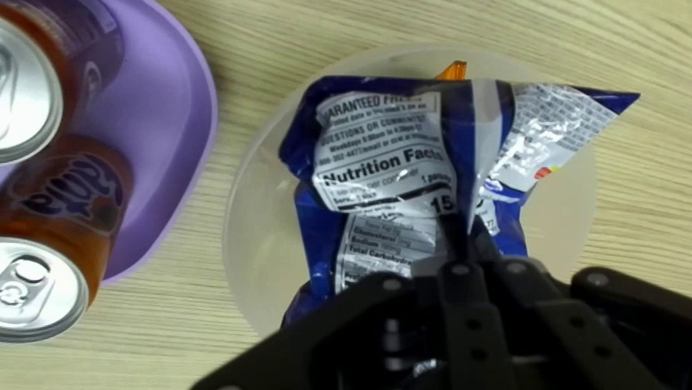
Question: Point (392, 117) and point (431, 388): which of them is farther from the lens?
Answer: point (392, 117)

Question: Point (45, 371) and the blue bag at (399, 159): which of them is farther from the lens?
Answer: point (45, 371)

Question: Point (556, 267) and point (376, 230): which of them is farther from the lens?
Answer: point (556, 267)

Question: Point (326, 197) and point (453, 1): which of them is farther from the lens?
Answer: point (453, 1)

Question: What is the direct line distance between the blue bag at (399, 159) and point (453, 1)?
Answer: 6.9 inches

